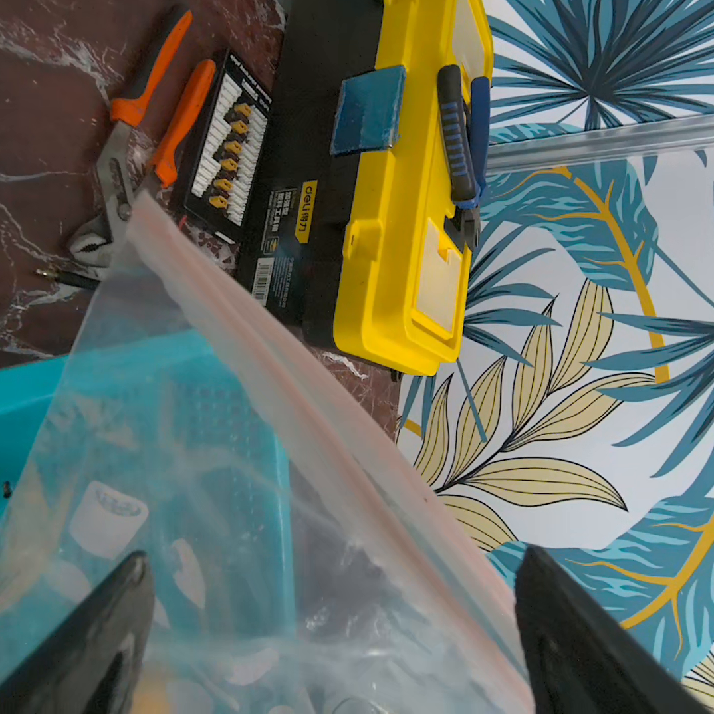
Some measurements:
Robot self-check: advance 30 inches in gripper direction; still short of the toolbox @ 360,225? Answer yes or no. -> No.
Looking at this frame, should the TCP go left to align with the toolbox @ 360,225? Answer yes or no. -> No.
